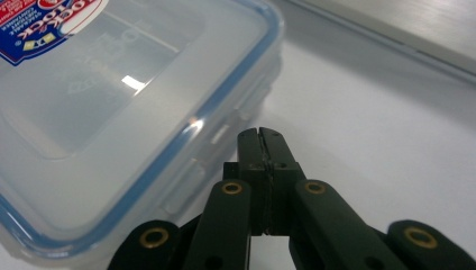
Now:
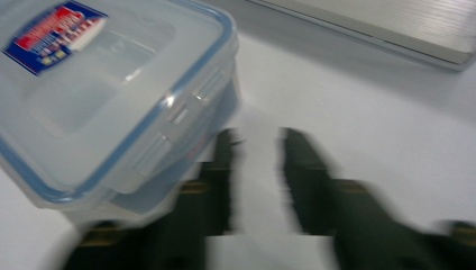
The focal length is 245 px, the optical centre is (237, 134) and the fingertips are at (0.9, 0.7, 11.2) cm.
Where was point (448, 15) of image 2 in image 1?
out of view
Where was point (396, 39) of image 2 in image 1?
[431, 50]
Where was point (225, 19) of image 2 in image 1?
[270, 13]
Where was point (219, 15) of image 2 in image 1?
[263, 6]
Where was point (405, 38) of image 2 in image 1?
[442, 50]
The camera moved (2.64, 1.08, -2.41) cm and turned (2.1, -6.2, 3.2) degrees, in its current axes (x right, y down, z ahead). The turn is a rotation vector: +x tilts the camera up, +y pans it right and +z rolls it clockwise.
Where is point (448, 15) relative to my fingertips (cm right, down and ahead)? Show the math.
In image 1: out of view, so can't triangulate
Depth by eye ≈ 17.8 cm
Right of the camera ≈ 15.5 cm
Down from the camera ≈ -8.7 cm
Offset = (right, down, depth) - fingertips = (15.5, -8.7, 17.8) - (0.9, 0.7, 11.2) = (14.6, -9.4, 6.6) cm
If I closed now, would that point be between the fingertips? no
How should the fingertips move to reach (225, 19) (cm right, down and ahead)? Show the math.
In image 1: (270, 13)
Lens distortion: small
Without the rotation = (270, 13) rotated by (-2.1, 6.2, -3.2) degrees = (290, 19)
Parallax in x = 290 - 225 = 65 px
Pixels from centre = 290 - 237 = 53 px
Depth = (focal length × move right - pixels from centre × move ahead) / parallax = (245 × 2.64 - 53 × (-2.41)) / 65 = (646.8 - (-127.73)) / 65 = 774.53 / 65 = 11.9 cm
Right of the camera = (x - centre x) × depth / focal length = (225 - 237) × 11.9 / 245 = -0.6 cm
Down from the camera = (y - centre y) × depth / focal length = (19 - 134) × 11.9 / 245 = -5.6 cm
Offset = (right, down, depth) - fingertips = (-0.6, -5.6, 11.9) - (0.9, 0.7, 11.2) = (-1.5, -6.3, 0.7) cm
If I closed now, would that point be between the fingertips? no
